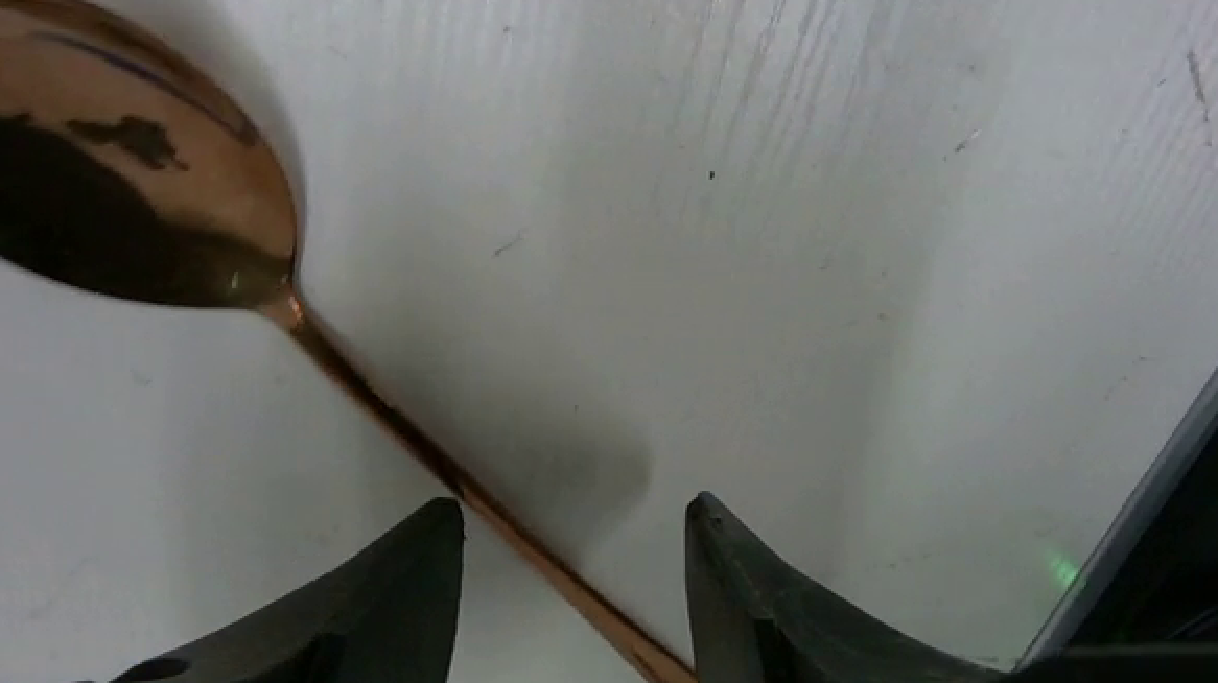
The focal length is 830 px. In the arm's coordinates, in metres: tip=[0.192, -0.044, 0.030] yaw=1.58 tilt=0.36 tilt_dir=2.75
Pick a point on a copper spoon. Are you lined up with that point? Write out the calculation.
Copper spoon: at (92, 159)
Going straight down, the gripper lands at: (565, 479)
Gap right in the picture ≈ -0.058 m
Gap up in the picture ≈ 0.069 m
Picture right, in the arm's axes = (cos(yaw), sin(yaw)) = (cos(1.58), sin(1.58)) = (-0.009, 1.000)
Picture up, in the arm's axes = (-sin(yaw), cos(yaw)) = (-1.000, -0.009)
Move = gap right * picture right + gap up * picture up = -0.058 * (-0.009, 1.000) + 0.069 * (-1.000, -0.009) = (-0.068, -0.059) m
Target = tip + move = (0.192, -0.044) + (-0.068, -0.059) = (0.124, -0.103) m
Length of the move = sqrt((-0.068)^2 + (-0.059)^2) = 0.090 m
Lined up (within 0.02 m)? 0.090 >= 0.02, so no
